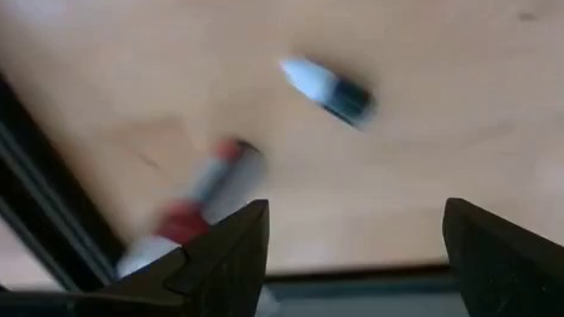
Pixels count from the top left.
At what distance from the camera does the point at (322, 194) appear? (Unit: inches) Approx. 9.9 inches
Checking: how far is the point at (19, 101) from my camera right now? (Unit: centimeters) Approx. 27.8 centimeters
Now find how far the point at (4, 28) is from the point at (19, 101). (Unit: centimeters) Approx. 5.0 centimeters
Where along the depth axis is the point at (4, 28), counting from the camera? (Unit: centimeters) Approx. 25.2 centimeters
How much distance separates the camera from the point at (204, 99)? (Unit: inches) Approx. 9.3 inches
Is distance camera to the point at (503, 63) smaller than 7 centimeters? No
